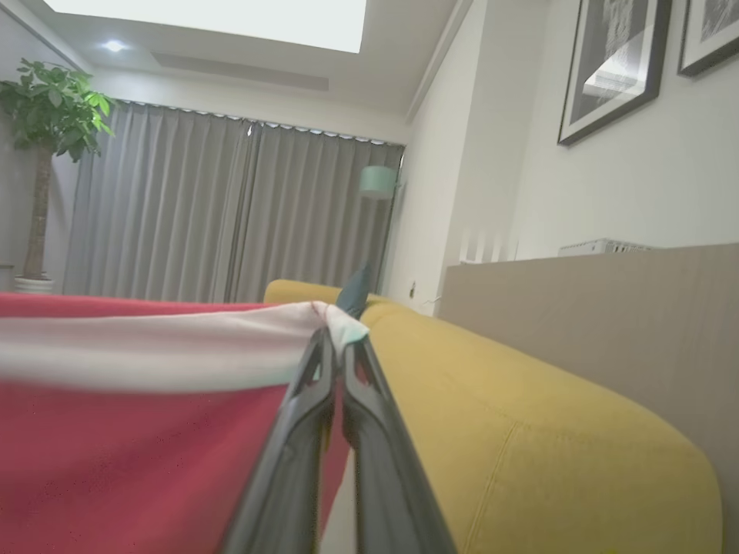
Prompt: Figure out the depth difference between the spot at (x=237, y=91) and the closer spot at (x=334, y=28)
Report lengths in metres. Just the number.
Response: 0.9

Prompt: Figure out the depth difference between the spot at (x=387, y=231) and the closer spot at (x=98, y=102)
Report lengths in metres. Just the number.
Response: 0.9

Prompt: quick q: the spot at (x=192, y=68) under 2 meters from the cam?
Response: no

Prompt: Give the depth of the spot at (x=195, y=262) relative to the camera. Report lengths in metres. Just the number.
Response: 3.5

